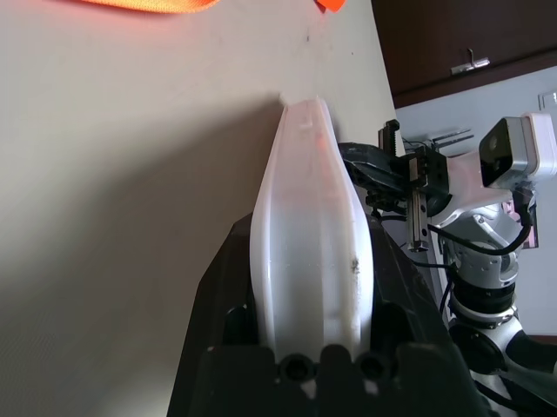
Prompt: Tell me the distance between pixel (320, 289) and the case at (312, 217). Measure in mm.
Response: About 17 millimeters.

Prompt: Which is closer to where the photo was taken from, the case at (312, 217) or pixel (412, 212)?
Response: The case at (312, 217) is nearer.

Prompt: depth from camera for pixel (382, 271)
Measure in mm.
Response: Pixel (382, 271) sits about 83 millimeters away.

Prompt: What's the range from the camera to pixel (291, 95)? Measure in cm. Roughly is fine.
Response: Maybe 25 centimeters.

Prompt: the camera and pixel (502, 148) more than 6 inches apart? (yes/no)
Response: yes

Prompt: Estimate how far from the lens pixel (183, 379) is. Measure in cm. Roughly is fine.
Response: 6 centimeters.

